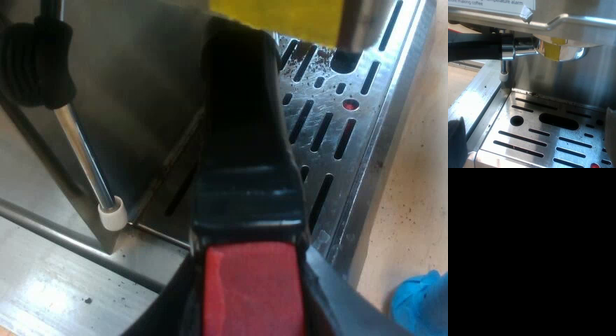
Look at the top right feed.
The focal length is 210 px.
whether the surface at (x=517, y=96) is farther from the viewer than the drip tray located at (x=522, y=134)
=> Yes
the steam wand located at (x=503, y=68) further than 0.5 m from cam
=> No
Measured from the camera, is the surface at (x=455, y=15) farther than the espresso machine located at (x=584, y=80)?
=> No
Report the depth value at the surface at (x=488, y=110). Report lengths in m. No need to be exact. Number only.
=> 0.32
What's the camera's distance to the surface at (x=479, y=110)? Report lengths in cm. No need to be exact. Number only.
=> 32
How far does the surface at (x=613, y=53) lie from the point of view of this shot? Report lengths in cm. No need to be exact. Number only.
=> 26
